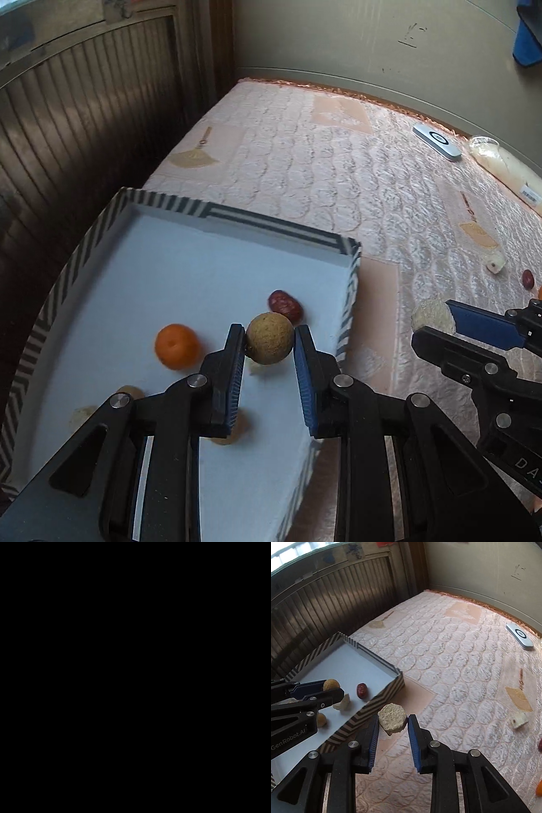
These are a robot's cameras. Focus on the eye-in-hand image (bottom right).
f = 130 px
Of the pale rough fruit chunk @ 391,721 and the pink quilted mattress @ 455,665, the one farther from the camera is the pink quilted mattress.
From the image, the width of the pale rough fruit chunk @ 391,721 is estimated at 3 centimeters.
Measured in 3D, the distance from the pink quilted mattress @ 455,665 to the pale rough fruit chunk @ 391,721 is 18 centimeters.
